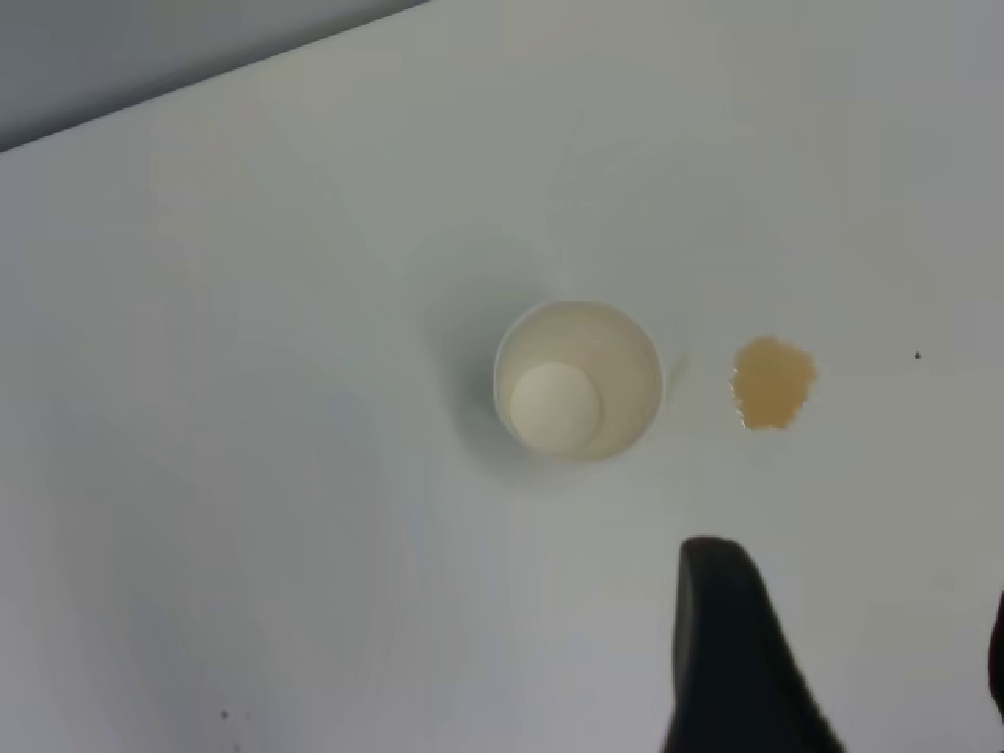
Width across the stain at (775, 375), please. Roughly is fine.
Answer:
Approximately 5 centimetres.
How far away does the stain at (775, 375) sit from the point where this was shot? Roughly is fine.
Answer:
Approximately 63 centimetres.
